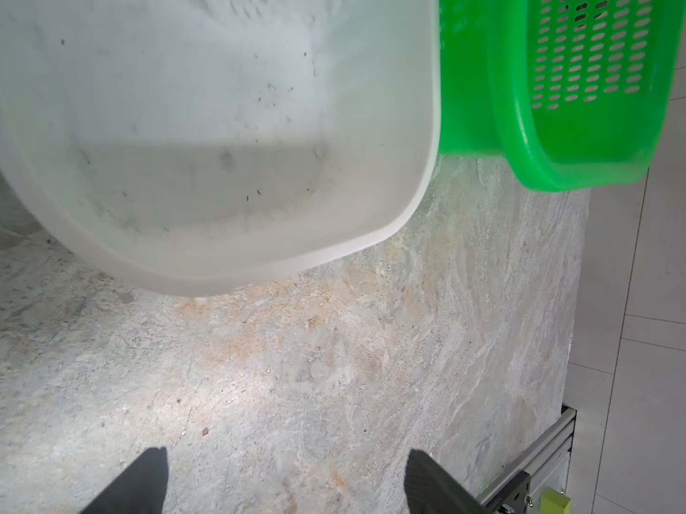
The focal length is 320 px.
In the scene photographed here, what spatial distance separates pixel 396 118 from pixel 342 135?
0.035 meters

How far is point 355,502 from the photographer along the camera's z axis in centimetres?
24.4

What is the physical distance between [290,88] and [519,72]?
0.101m

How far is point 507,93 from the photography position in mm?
136

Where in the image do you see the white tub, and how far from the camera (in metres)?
(194, 178), 0.138 metres

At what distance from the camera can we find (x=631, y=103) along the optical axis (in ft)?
0.988

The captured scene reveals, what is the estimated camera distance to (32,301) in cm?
10.0

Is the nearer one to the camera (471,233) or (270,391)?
(270,391)

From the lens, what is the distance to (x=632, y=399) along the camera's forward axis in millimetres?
573

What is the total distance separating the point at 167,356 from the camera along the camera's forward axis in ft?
0.450

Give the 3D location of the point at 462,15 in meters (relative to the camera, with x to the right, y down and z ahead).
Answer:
(0.048, -0.094, 0.149)

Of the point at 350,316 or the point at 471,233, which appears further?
the point at 471,233

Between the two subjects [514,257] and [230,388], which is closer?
[230,388]

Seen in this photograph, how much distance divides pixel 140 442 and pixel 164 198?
10.8 centimetres

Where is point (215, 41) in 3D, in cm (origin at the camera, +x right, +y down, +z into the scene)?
(-5.8, -9.1, 14.0)

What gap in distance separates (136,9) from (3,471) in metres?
0.177

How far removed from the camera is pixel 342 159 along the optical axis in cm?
18.6

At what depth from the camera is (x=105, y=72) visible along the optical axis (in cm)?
11.1
